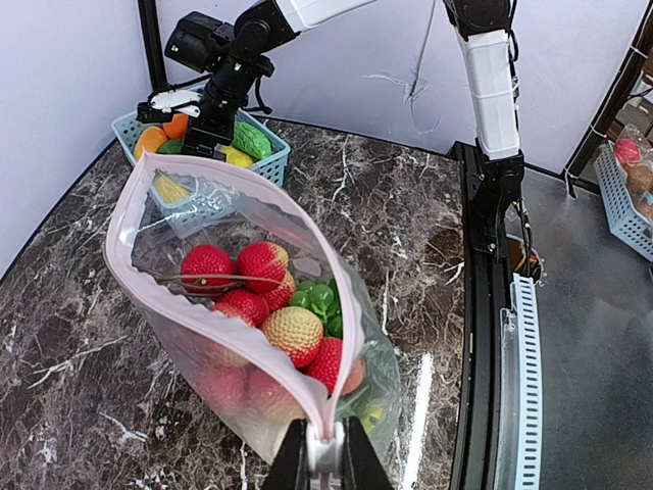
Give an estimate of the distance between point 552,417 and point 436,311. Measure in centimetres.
roughly 22.7 centimetres
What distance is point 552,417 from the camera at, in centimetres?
roughly 35.5 centimetres
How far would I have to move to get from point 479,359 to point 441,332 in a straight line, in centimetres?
roughly 6.4 centimetres
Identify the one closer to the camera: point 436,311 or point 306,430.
point 306,430
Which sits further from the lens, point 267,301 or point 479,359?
point 479,359
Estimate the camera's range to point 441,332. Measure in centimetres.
roughly 43.1 centimetres
